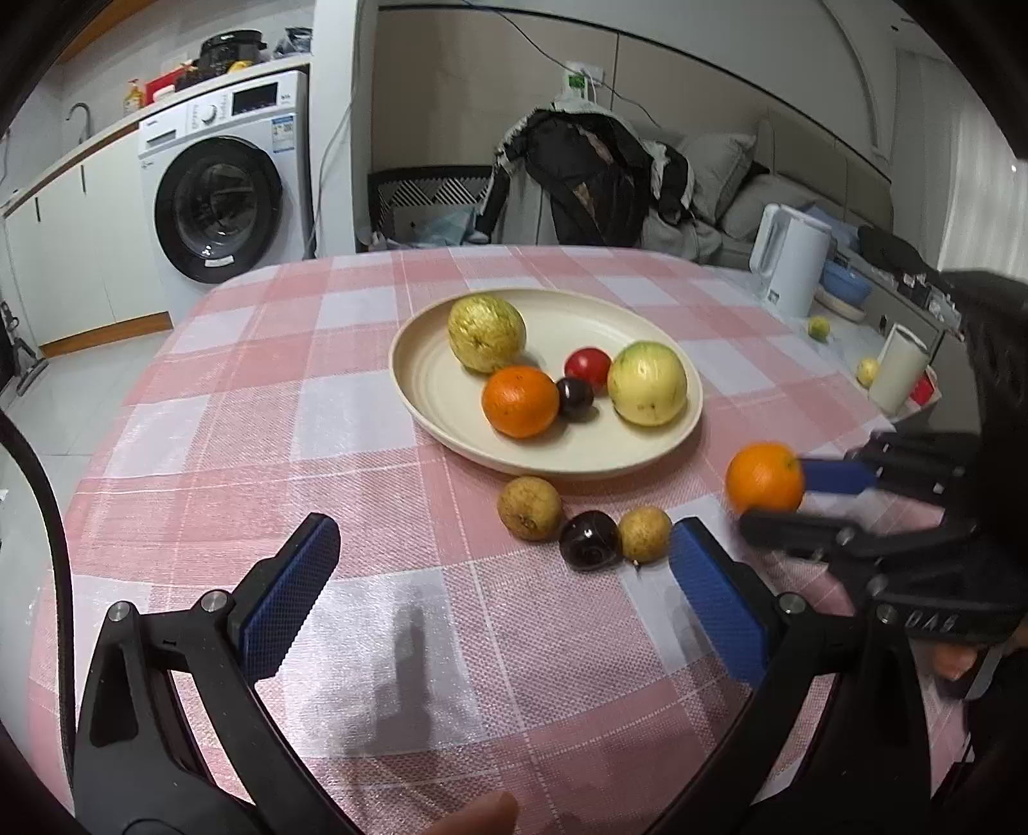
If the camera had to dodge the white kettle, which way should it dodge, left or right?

left

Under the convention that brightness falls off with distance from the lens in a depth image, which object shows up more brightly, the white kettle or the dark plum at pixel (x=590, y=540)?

the dark plum

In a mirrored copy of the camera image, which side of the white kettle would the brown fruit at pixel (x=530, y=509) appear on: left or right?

right

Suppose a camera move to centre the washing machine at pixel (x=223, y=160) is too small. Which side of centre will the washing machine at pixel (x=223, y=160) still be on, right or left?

left

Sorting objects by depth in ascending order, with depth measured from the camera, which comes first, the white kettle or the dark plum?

the dark plum

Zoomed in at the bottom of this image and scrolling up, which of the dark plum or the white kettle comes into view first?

the dark plum

